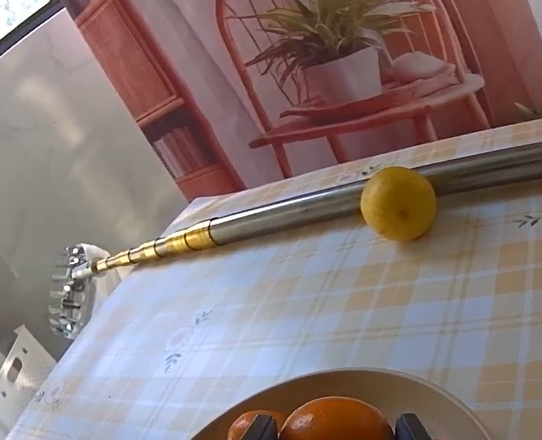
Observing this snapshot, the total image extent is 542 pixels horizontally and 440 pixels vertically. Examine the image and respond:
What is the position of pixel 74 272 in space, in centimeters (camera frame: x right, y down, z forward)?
(-29.9, 7.0, 73.3)

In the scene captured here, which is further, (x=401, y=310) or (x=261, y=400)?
(x=401, y=310)

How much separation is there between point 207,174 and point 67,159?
48.4 centimetres

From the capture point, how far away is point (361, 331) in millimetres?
314

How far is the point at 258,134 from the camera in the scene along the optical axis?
39.41 inches

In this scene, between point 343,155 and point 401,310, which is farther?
point 343,155

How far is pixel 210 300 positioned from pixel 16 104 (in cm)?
110.8

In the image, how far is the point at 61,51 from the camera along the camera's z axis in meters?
1.239

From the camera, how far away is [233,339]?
0.382m

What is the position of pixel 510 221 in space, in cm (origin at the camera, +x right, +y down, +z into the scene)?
(16.5, -0.3, 32.9)

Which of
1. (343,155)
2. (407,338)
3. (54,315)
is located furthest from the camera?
(343,155)

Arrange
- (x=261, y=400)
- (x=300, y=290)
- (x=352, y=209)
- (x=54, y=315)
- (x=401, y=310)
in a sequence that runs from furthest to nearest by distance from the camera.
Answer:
(x=54, y=315) → (x=352, y=209) → (x=300, y=290) → (x=401, y=310) → (x=261, y=400)

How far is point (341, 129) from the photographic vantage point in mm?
908

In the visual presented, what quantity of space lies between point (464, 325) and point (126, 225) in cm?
127.8

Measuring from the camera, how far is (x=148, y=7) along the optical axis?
921 millimetres

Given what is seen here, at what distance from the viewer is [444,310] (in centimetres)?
29.0

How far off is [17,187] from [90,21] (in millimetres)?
556

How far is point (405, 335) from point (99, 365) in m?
0.316

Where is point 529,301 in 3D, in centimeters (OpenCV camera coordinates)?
(14.4, 4.3, 25.8)

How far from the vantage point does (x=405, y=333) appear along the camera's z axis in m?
0.291

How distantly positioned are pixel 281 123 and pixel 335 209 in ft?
1.774

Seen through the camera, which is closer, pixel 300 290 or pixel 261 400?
pixel 261 400

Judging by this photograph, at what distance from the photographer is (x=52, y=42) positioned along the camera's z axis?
1.227 metres
